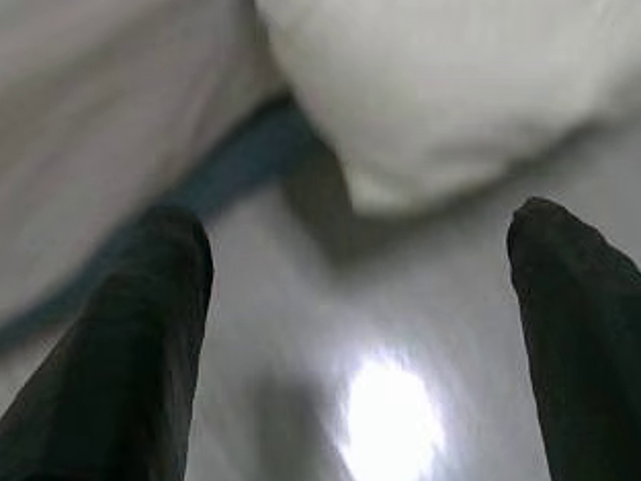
Need depth of the point at <482, 434> from the camera. [mm]
Answer:
Approximately 694 mm.
Quick one: how much further out is the point at <467, 33> than the point at <586, 250>? [mm]
Answer:
Around 214 mm deeper.
Measure how far the point at <482, 434> and the point at <586, 250> are from each other. [mm]
Answer:
I get 628 mm.
I need to know if the point at <435, 136> is closer than 780 mm to the camera.
Answer:
yes
